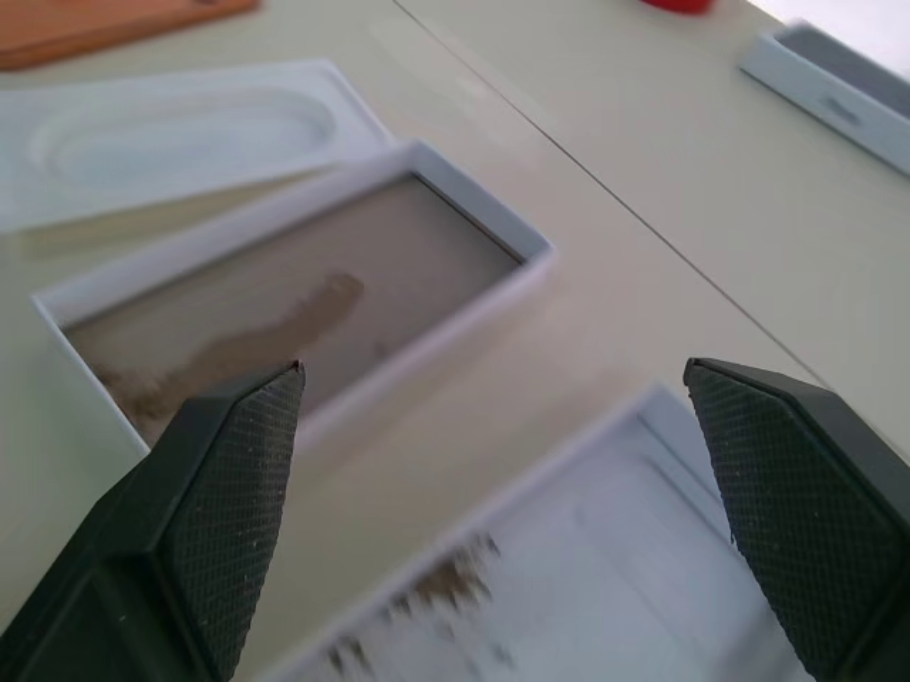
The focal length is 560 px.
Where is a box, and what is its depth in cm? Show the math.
Pixel: (306, 306)
Edge pixels: (84, 405), (522, 221)
Apparent size = sqrt((522 - 84)^2 + (405 - 221)^2) = 475 px
Real size ≈ 19.6 cm
Depth = focal length * real size / apparent size = 560 * 19.6 / 475 = 23.1 cm
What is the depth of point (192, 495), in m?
0.061
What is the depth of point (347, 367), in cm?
21.1
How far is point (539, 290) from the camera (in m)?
0.260
